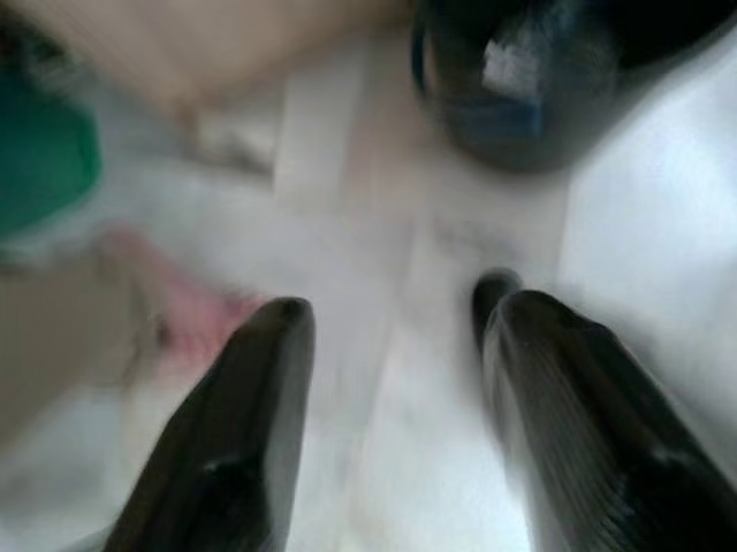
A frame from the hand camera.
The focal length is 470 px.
From the viewpoint of this photo, the point at (652,199) is 22.9 inches away.
The distance from the point at (31,472) to the point at (309,342) is 39.3 inches.
The distance between the camera and the point at (309,342) comes out to 3.8 inches.
The distance of the point at (100,214) from the point at (390,375) is about 23.9 inches.
The z-distance from the camera to the point at (390,375) is 23.9 inches.
The picture puts the point at (100,214) at a depth of 32.9 inches.
